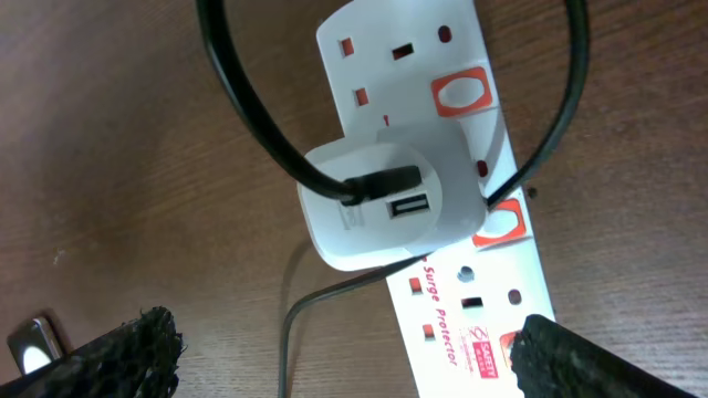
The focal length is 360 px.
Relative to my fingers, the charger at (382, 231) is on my right.
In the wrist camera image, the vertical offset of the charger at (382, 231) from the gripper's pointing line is 8 millimetres up.
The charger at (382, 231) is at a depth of 126 millimetres.
